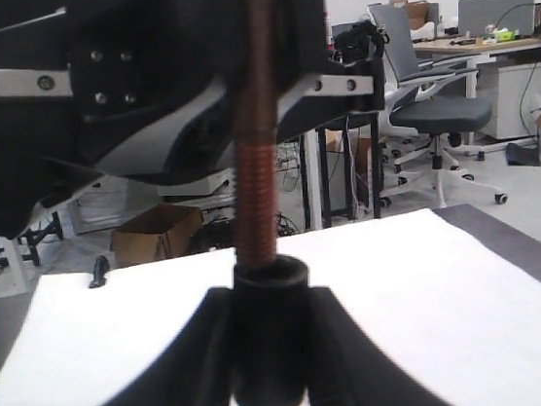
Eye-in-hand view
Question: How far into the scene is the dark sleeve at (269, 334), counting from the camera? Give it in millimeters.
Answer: around 104 mm

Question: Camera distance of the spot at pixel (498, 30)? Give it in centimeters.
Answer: around 333.9 cm

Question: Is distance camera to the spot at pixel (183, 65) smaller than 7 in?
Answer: yes

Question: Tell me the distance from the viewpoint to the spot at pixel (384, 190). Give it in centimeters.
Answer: around 278.3 cm

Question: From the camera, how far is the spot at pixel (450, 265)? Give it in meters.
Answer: around 0.611 m

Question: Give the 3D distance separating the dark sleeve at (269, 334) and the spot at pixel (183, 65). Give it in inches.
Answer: around 2.4 in

